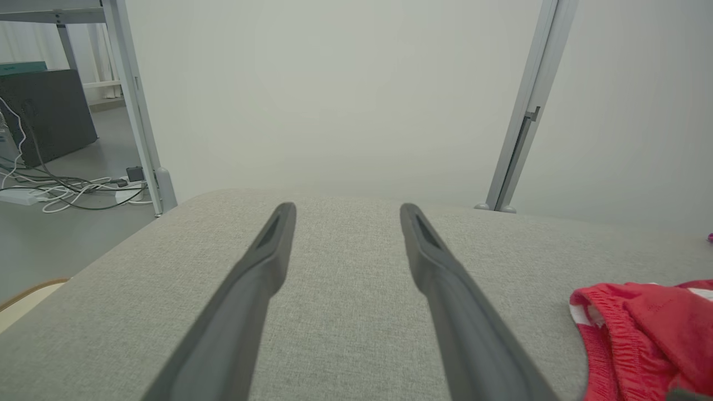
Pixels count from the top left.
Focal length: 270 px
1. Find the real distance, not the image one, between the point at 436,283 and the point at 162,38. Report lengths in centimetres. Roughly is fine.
Roughly 89 cm
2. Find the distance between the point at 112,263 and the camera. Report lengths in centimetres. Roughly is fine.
Roughly 30 cm
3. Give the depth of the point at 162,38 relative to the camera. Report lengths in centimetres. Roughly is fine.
Roughly 66 cm
